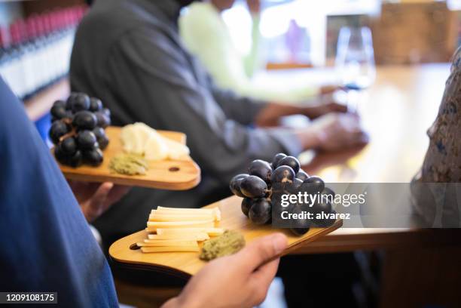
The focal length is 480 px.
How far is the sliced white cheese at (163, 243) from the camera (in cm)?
55.9
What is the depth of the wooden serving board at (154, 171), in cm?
77.8
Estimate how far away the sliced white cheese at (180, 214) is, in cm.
60.8
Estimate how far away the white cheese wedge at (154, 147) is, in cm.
81.8
